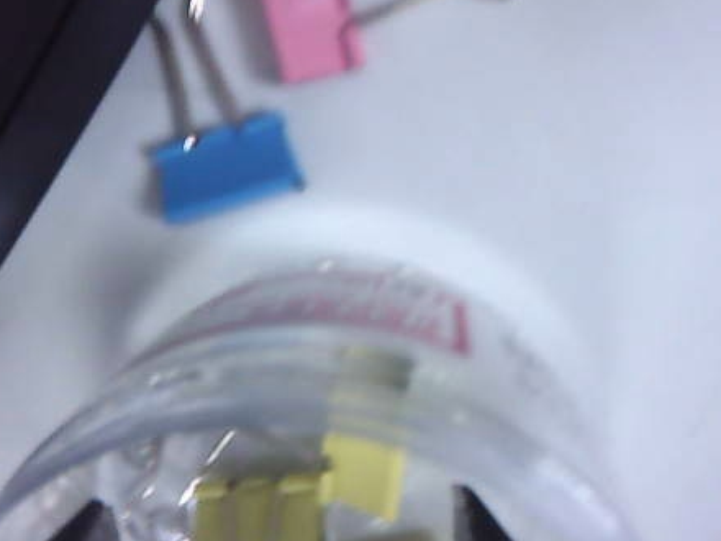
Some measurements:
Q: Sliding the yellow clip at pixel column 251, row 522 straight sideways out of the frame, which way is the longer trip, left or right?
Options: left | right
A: right
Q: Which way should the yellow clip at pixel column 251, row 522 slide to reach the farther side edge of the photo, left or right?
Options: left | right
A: right
